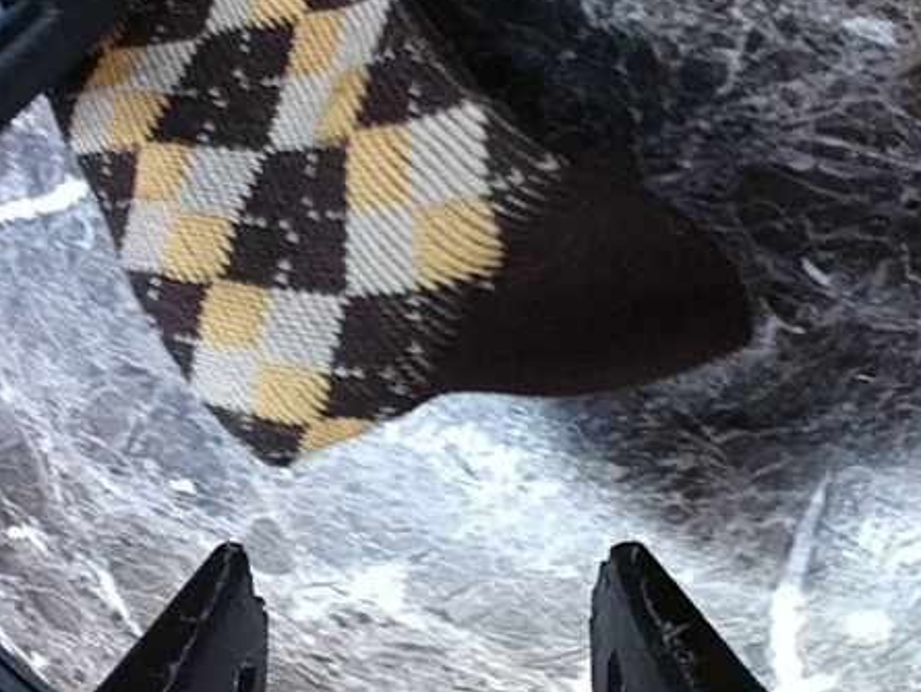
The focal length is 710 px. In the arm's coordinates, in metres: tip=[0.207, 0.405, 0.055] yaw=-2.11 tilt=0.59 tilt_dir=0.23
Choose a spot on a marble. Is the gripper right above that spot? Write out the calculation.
Marble: pixel (870, 489)
Going straight down, the gripper lands at: (521, 537)
Offset right in the picture ≈ 0.065 m
Offset up in the picture ≈ 0.016 m
Picture right, in the arm's axes = (cos(yaw), sin(yaw)) = (cos(-2.11), sin(-2.11)) = (-0.513, -0.858)
Picture up, in the arm's axes = (-sin(yaw), cos(yaw)) = (0.858, -0.513)
Move = offset right × picture right + offset up × picture up = 0.065 × (-0.513, -0.858) + 0.016 × (0.858, -0.513) = (-0.020, -0.064) m
New position = tip + move = (0.207, 0.405) + (-0.020, -0.064) = (0.187, 0.341) m
Distance to move = √((-0.020)² + (-0.064)²) = 0.067 m
Lined up (within 0.02 m)? 0.067 ≥ 0.02, so no
